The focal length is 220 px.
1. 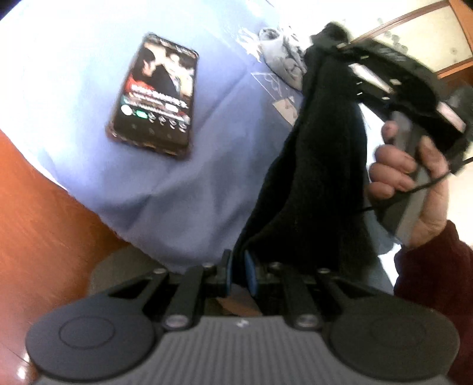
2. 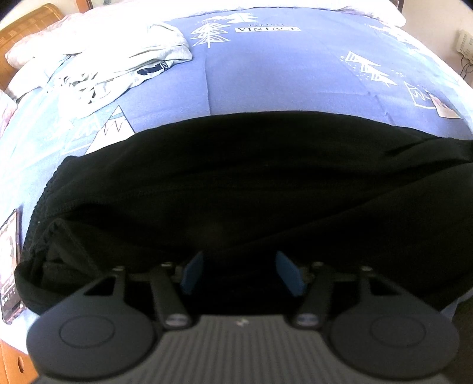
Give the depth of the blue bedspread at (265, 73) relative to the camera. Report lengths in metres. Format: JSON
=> {"estimate_m": 0.294}
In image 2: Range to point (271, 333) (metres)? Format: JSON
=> {"estimate_m": 0.052}
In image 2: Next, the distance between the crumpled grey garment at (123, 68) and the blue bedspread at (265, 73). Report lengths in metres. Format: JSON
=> {"estimate_m": 0.237}
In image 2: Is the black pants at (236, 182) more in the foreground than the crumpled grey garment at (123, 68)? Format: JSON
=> {"estimate": true}
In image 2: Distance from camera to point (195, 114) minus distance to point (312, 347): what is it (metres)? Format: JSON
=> {"estimate_m": 0.206}
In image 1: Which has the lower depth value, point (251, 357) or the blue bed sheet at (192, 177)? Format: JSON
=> {"estimate": "point (251, 357)"}
